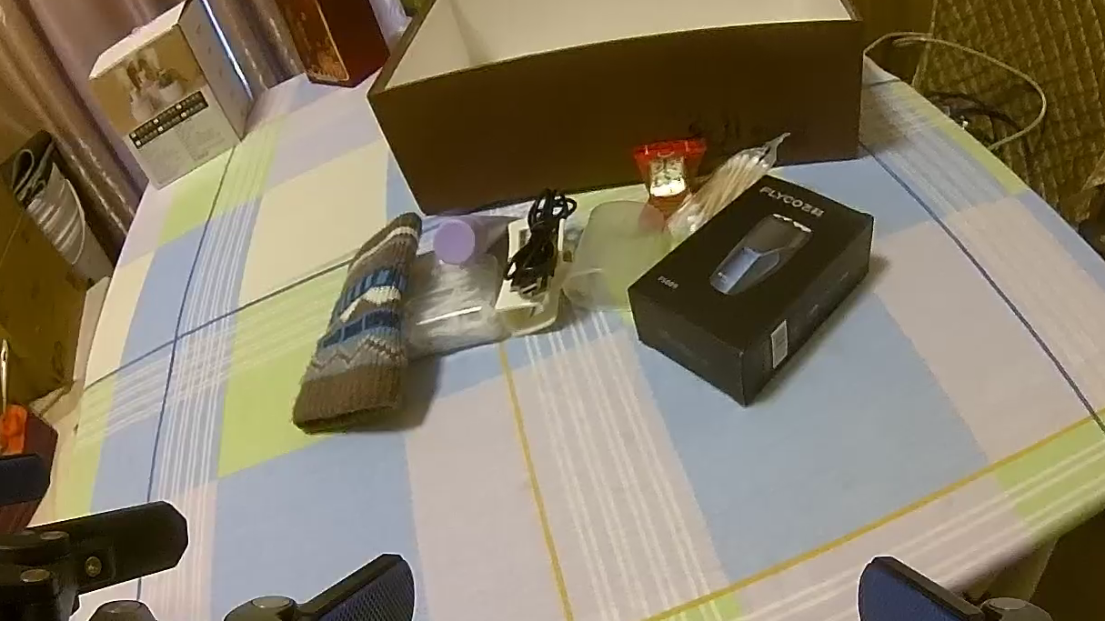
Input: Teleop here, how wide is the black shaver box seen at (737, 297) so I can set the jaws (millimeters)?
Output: about 86 millimeters
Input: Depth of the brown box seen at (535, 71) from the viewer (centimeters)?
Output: about 40.3 centimeters
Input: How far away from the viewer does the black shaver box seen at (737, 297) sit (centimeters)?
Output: about 34.4 centimeters
